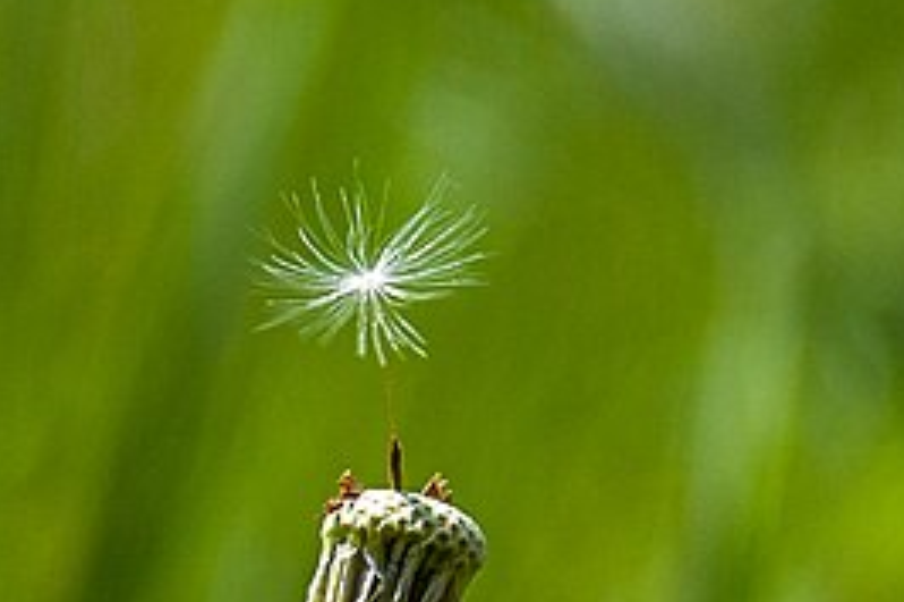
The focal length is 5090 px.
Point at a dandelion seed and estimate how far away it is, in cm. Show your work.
Location: (368, 266)
Endpoints: (263, 287), (477, 246)
Size in the image = sqrt((477 - 263)^2 + (287 - 246)^2) = 218 px
Real size ≈ 1.2 cm
Depth = focal length * real size / size in the image = 5090 * 1.2 / 218 = 28.0 cm
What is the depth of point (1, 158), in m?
0.39
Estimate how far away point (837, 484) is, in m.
0.44
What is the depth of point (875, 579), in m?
0.42
